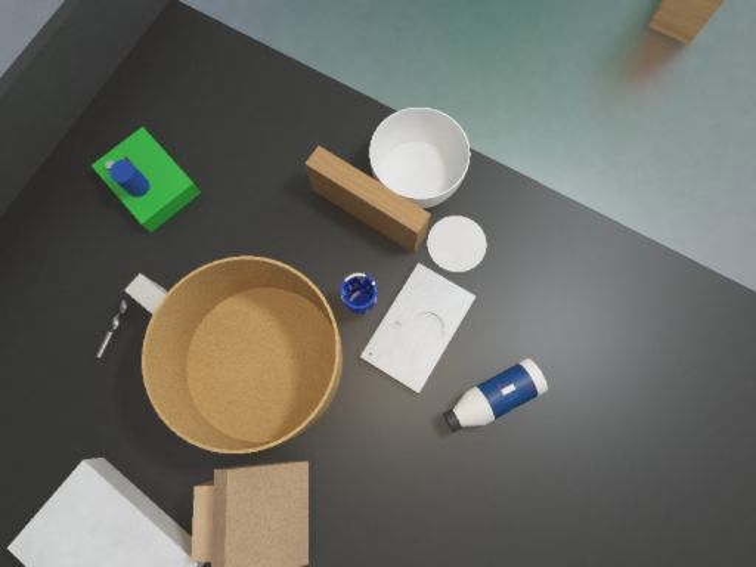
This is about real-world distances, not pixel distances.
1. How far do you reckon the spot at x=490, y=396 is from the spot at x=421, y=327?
Approx. 14 centimeters
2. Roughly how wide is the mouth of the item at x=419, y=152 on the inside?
Approx. 14 centimeters
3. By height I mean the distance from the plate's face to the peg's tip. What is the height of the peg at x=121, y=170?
Approx. 5 centimeters
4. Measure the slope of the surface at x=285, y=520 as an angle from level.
Approx. 51°
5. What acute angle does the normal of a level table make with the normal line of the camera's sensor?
Approx. 14°
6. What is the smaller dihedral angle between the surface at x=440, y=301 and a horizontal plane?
Approx. 0°
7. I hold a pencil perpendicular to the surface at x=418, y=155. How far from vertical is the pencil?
Approx. 0°
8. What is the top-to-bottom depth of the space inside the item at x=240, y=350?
Approx. 13 centimeters
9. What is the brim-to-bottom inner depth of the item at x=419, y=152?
Approx. 7 centimeters
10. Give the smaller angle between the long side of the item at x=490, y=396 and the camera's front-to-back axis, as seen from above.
Approx. 63°
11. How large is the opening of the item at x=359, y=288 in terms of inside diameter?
Approx. 4 centimeters
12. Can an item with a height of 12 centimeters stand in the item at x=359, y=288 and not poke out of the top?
Nope
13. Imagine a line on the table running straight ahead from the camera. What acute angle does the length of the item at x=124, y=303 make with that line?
Approx. 21°
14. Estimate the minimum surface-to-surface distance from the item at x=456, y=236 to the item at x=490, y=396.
Approx. 15 centimeters
